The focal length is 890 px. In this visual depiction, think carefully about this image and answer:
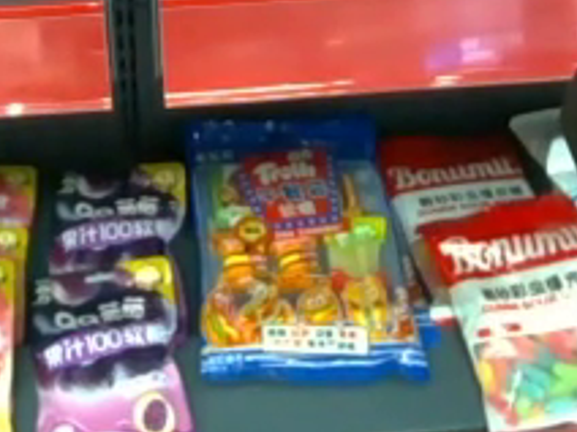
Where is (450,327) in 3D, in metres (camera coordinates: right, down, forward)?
(0.119, 0.081, 0.702)

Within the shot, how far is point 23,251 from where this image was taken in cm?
67.7

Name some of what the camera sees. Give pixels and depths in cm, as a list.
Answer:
- snack packets [292, 259]: 69.3 cm

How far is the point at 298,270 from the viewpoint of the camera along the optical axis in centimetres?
68.8

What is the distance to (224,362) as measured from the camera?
2.112ft

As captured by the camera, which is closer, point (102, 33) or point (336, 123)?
point (102, 33)

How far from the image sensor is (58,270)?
68.9cm

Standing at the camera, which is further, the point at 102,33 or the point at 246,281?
the point at 246,281

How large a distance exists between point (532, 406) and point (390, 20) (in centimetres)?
43.0

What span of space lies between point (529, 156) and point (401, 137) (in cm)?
10.5

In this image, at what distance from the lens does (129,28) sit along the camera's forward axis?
31.3 centimetres

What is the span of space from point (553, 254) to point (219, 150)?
0.27 m

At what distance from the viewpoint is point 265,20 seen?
30.9cm

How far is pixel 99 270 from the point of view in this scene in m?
0.69

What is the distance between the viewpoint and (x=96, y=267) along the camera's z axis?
2.265 ft

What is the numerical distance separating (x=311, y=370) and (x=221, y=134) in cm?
21.9

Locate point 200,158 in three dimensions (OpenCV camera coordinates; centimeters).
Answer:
(-7.3, -4.7, 73.8)

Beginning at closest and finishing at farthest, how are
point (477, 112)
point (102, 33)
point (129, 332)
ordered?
point (102, 33) → point (129, 332) → point (477, 112)
